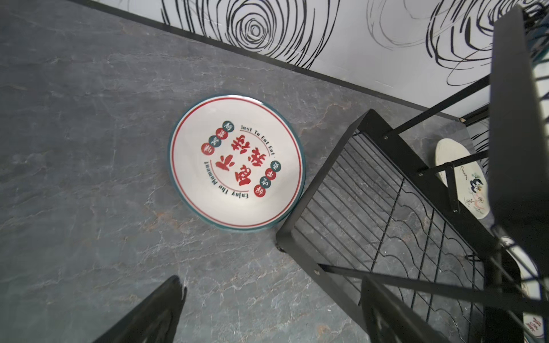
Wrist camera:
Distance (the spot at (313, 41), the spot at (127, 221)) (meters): 0.442
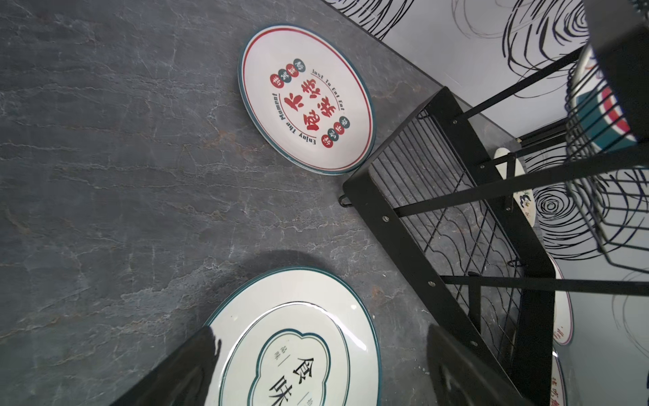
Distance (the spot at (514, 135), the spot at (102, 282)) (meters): 1.029
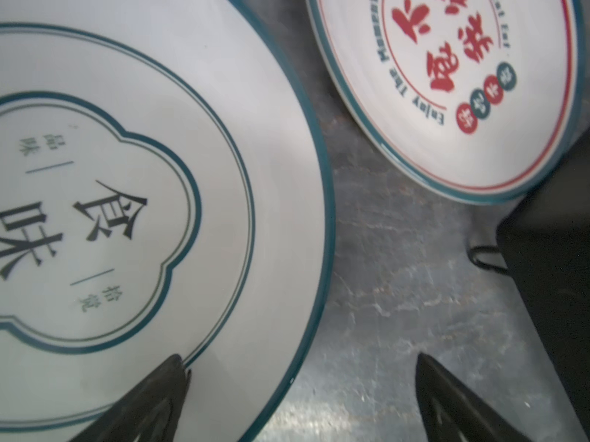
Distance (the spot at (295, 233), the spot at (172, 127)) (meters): 0.067
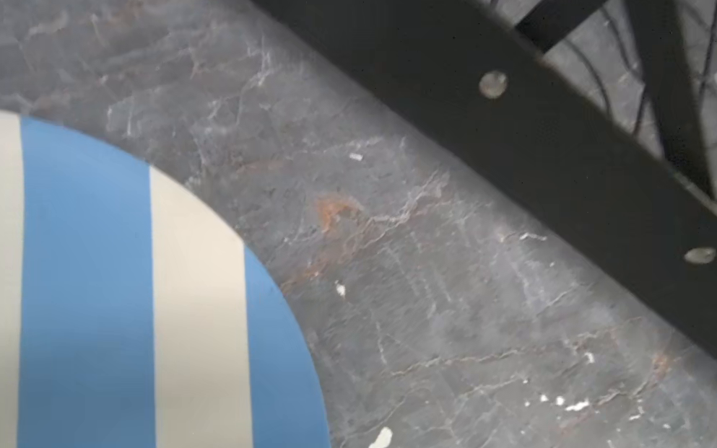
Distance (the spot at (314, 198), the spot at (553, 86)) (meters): 0.088
